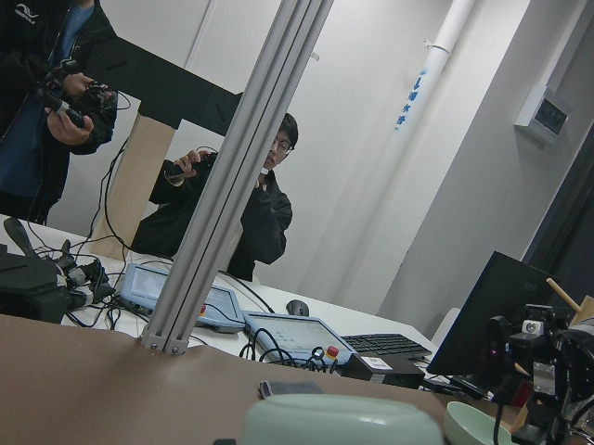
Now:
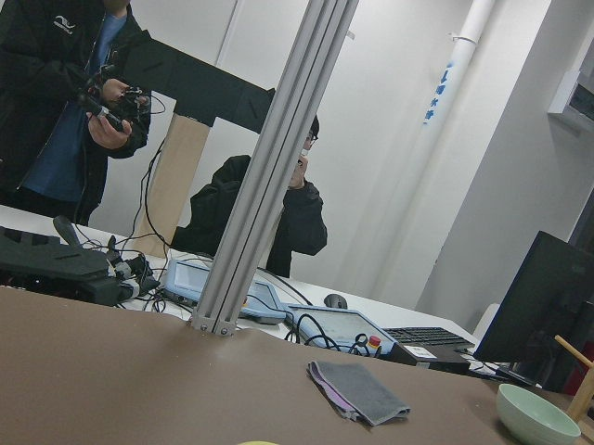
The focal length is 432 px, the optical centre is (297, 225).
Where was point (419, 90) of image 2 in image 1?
[393, 94]
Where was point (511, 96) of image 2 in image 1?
[480, 107]
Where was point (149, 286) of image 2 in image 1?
[104, 293]
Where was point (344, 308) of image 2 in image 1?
[306, 315]
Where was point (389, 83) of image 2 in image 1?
[362, 86]
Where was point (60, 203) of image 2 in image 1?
[16, 197]
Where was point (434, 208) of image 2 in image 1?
[402, 212]
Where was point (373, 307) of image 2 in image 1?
[335, 313]
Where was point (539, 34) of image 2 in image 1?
[510, 48]
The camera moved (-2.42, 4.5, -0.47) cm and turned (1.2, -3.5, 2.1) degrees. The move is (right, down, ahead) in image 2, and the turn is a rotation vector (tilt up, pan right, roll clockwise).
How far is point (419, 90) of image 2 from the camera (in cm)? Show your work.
In image 1: (393, 94)
Lens distortion: small
With the camera's turn undone = (393, 94) rotated by (-1.2, 3.5, -2.1) degrees = (416, 98)
Shift in y = 98 - 90 = 8 px, too small to triangulate
Depth ≈ 221.4 cm
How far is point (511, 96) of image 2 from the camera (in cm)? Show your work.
In image 1: (480, 107)
Lens distortion: small
With the camera's turn undone = (480, 107) rotated by (-1.2, 3.5, -2.1) degrees = (506, 106)
Shift in y = 106 - 96 = 10 px
Pixels from centre = 106 - 225 = -119 px
Depth = (focal length * move down - pixels from centre * move ahead) / shift = (432 * 4.5 - (-119) * (-0.47)) / 10 = (1944 - 55.93) / 10 = 1888.07 / 10 = 188.8 cm
